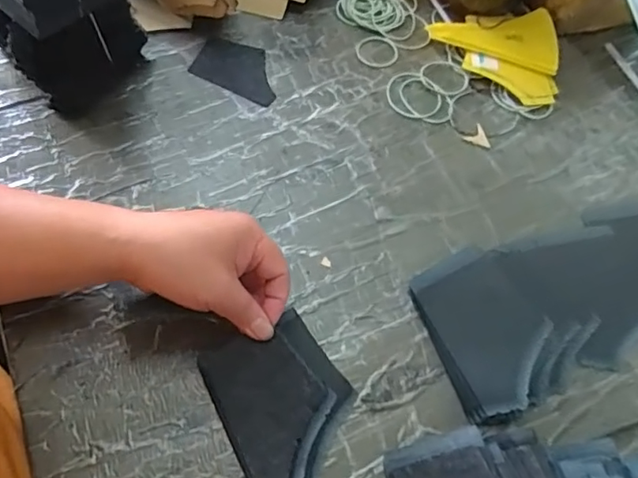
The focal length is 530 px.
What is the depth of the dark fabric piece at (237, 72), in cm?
53.3
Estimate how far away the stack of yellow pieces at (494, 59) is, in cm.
52.8
